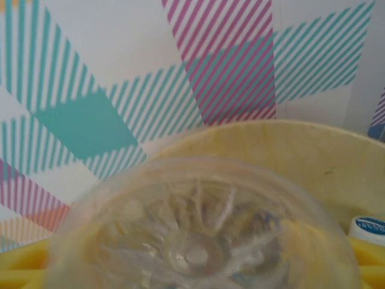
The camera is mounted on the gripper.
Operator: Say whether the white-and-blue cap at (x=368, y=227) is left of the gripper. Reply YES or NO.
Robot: NO
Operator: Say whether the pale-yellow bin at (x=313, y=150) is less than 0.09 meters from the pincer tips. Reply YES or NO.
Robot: NO
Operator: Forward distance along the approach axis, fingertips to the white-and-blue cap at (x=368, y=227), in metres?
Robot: The white-and-blue cap at (x=368, y=227): 0.083 meters.
